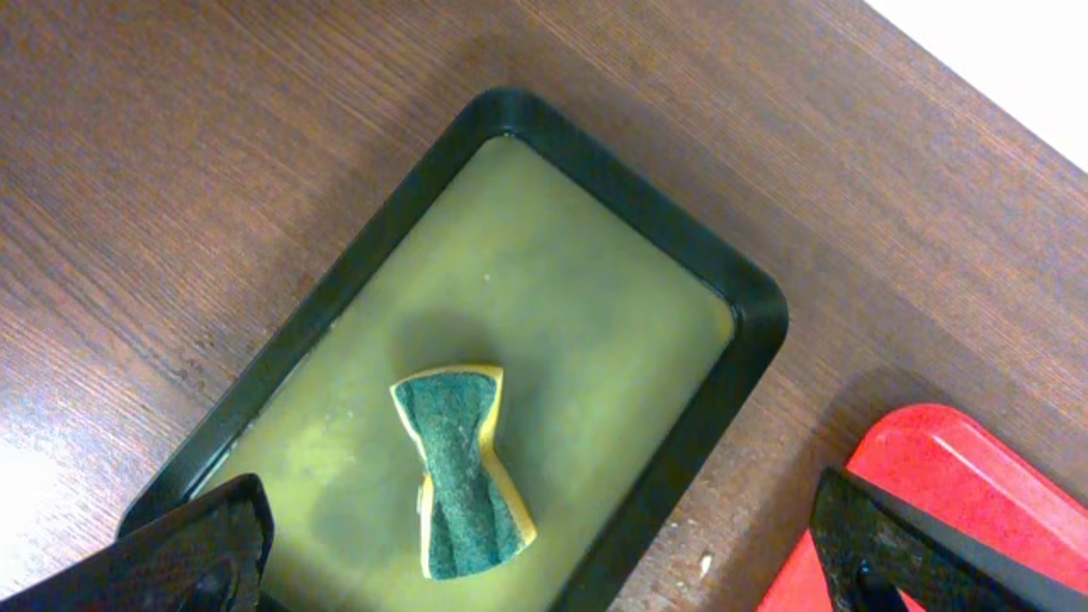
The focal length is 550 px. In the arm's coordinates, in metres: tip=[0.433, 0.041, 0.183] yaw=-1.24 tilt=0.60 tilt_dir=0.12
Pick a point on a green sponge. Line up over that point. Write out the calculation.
Green sponge: pixel (478, 529)
Where the gripper would land: (494, 426)
Error right in the image: about -0.006 m
Error up in the image: about -0.045 m
Image right, in the arm's axes = (cos(yaw), sin(yaw)) = (cos(-1.24), sin(-1.24)) = (0.325, -0.946)
Image up, in the arm's axes = (-sin(yaw), cos(yaw)) = (0.946, 0.325)
Move = error right * image right + error up * image up = -0.006 * (0.325, -0.946) + (-0.045) * (0.946, 0.325) = (-0.045, -0.009) m
Target = tip + move = (0.433, 0.041) + (-0.045, -0.009) = (0.388, 0.032) m
Distance to move = sqrt((-0.045)^2 + (-0.009)^2) = 0.046 m
Lined up to begin with (within 0.02 m)? 0.046 >= 0.02, so no
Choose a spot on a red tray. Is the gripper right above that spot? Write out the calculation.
Red tray: pixel (930, 458)
Where the gripper would land: (494, 426)
Error right in the image: about 0.253 m
Error up in the image: about -0.021 m
Image right, in the arm's axes = (cos(yaw), sin(yaw)) = (cos(-1.24), sin(-1.24)) = (0.325, -0.946)
Image up, in the arm's axes = (-sin(yaw), cos(yaw)) = (0.946, 0.325)
Move = error right * image right + error up * image up = 0.253 * (0.325, -0.946) + (-0.021) * (0.946, 0.325) = (0.062, -0.246) m
Target = tip + move = (0.433, 0.041) + (0.062, -0.246) = (0.495, -0.205) m
Distance to move = sqrt(0.062^2 + (-0.246)^2) = 0.254 m
Lined up (within 0.02 m)? 0.254 >= 0.02, so no
